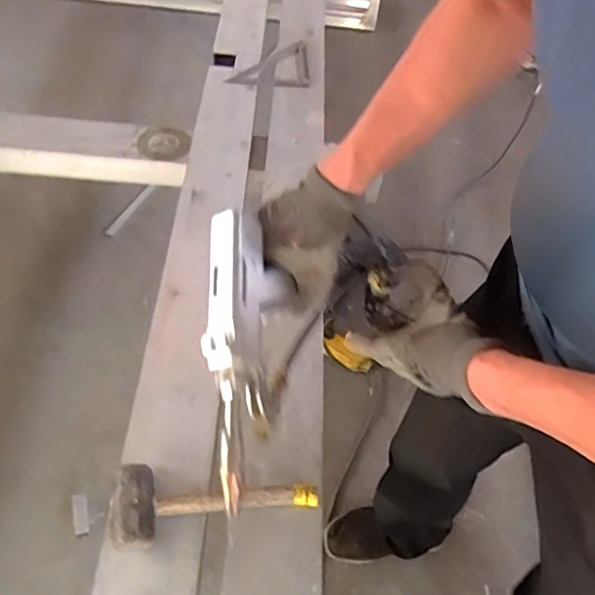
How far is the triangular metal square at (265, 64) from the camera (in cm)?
134.8
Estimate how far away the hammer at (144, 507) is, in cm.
68.8
